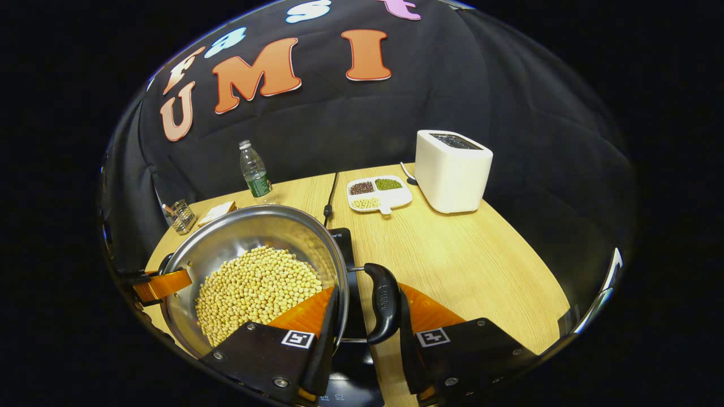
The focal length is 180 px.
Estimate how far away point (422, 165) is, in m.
0.429
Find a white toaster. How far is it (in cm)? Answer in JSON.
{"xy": [451, 169], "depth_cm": 31.0}
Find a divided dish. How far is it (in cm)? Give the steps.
Location: (379, 194)
Opposite edges: (347, 199), (410, 192)
Span in pixels = sqrt((410 - 347)^2 + (199 - 192)^2) = 63 px
Actual span ≈ 16.8 cm
Distance = focal length * actual span / span in pixels = 180 * 16.8 / 63 = 48.0 cm
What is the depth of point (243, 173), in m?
0.394
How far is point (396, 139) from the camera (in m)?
0.658
